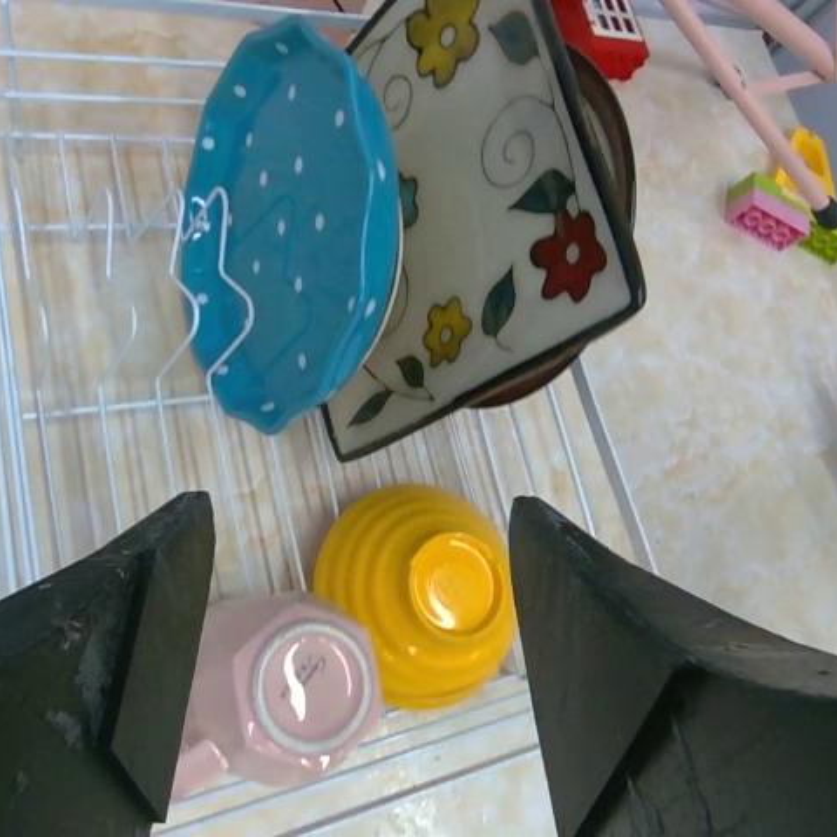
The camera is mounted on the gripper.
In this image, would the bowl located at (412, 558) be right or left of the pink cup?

Right

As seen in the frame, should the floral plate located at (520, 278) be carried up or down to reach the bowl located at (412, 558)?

Down

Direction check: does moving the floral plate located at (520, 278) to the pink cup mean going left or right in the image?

Left

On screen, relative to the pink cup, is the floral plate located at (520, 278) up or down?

Up

